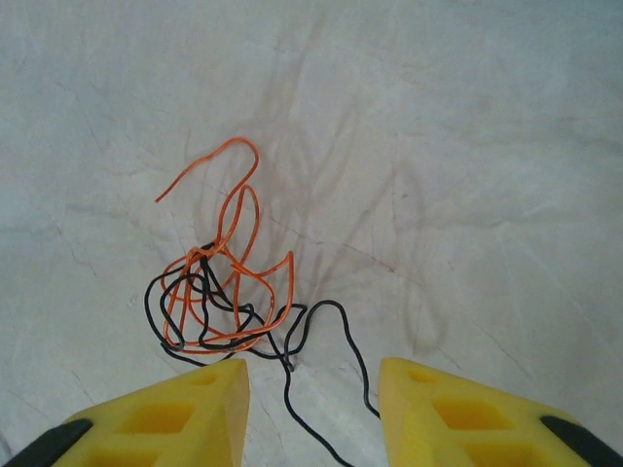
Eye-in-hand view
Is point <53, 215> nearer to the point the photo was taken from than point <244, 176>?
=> No
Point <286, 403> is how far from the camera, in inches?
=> 6.9 inches
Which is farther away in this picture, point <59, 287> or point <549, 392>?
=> Point <59, 287>
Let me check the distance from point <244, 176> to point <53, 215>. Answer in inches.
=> 6.6 inches
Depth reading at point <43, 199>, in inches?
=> 11.0 inches
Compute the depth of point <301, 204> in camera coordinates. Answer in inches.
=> 7.2 inches
